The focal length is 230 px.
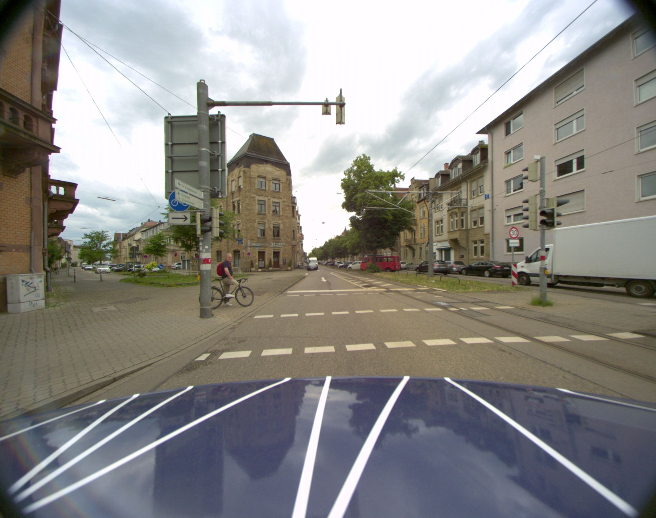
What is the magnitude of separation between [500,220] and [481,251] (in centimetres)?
429

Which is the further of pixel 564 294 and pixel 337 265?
pixel 337 265

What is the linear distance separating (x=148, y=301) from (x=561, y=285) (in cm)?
1815

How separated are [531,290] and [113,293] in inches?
827

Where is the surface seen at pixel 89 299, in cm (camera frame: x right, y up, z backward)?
(-965, -153, -927)

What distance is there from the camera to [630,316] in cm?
628

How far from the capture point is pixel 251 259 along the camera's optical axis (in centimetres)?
3312

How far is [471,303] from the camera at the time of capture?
8713mm

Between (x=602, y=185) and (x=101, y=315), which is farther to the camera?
(x=602, y=185)

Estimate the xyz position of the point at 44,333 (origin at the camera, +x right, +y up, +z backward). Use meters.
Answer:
(-6.28, -1.60, -5.08)

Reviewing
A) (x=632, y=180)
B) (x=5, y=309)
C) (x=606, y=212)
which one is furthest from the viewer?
(x=606, y=212)

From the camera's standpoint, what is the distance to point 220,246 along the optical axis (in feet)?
123

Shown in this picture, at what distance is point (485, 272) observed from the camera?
19834mm

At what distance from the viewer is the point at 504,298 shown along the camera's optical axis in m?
9.53

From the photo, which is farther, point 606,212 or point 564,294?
point 606,212

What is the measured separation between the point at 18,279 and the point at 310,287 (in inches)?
421

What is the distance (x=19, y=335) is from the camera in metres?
4.96

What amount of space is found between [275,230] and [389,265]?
18879mm

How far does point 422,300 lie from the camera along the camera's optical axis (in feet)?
31.3

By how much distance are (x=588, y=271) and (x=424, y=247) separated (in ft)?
96.8

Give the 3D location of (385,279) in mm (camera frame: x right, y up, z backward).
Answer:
(4769, -1489, -19710)

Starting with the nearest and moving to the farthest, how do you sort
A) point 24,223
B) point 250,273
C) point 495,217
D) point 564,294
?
point 24,223 → point 564,294 → point 495,217 → point 250,273

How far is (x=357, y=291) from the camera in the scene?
1260cm
